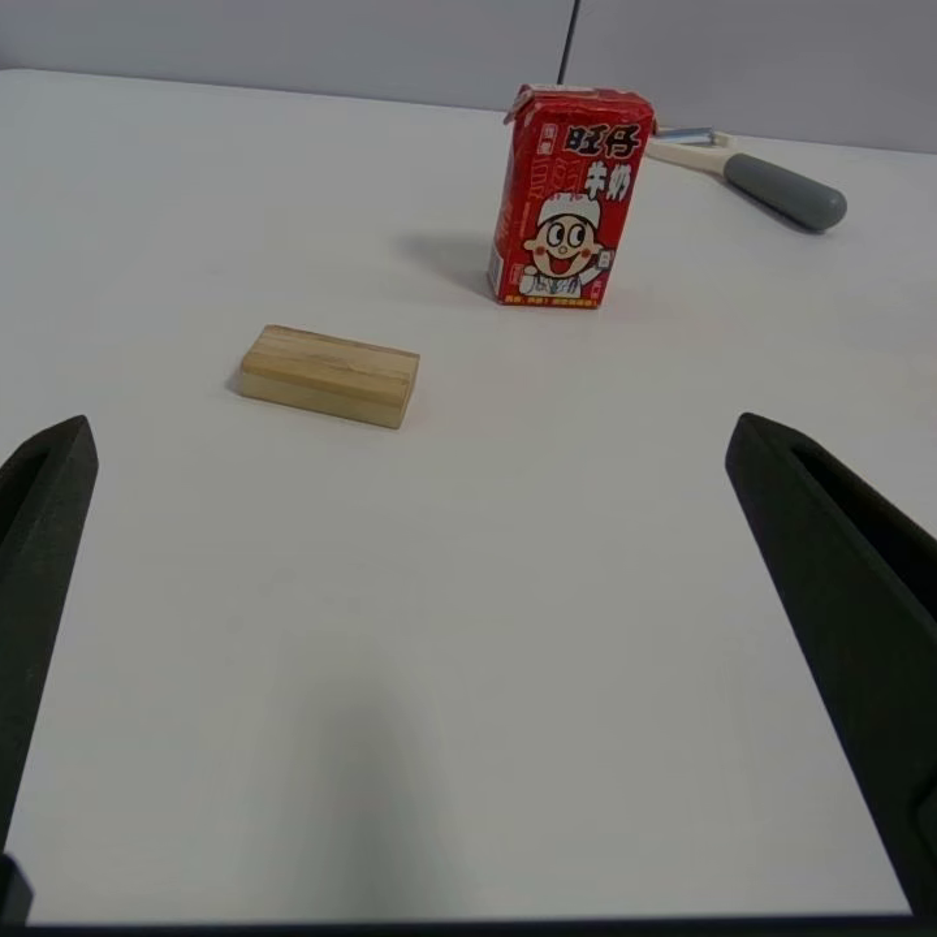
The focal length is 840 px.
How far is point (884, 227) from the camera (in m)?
0.485
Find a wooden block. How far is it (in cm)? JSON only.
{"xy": [315, 372], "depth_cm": 30.1}
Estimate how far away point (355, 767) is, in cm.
20.3
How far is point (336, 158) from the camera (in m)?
0.505
